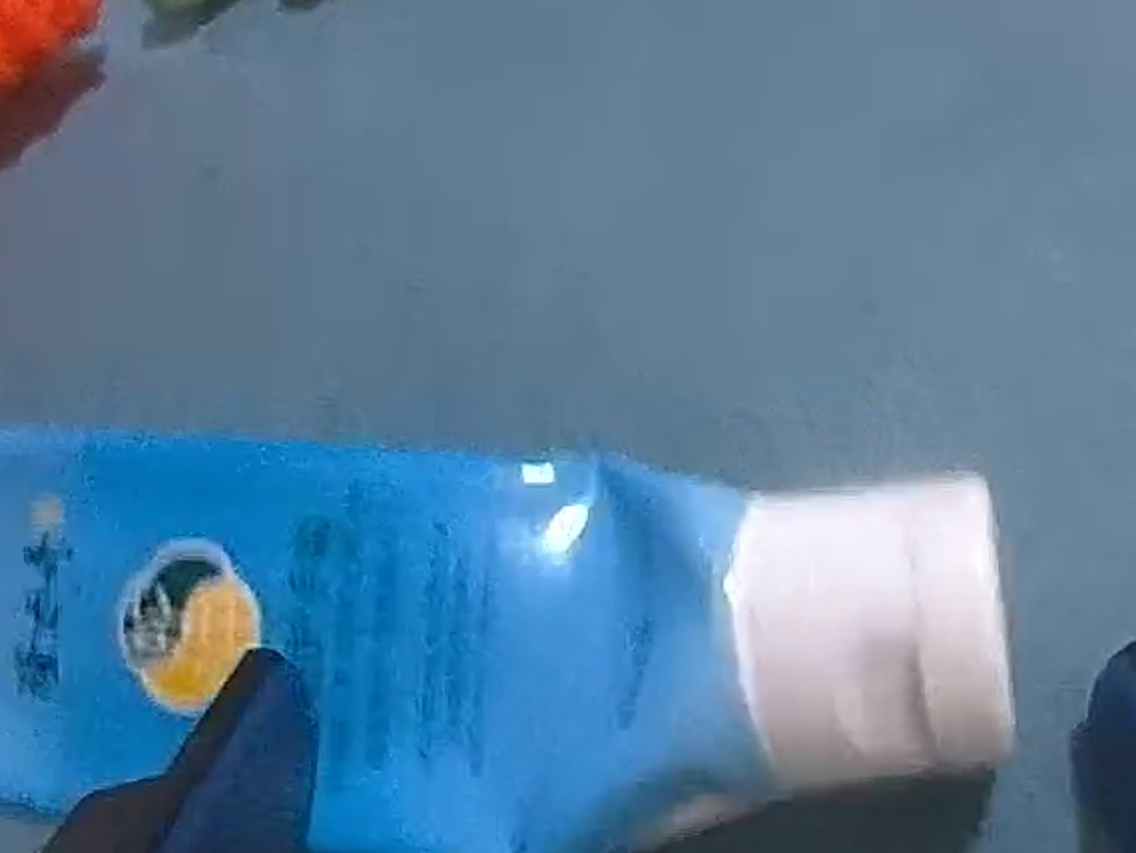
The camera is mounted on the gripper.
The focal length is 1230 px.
Tell me if the white cap at <879, 630> would slide into a 5 centimetres opening without touching the sides.
yes
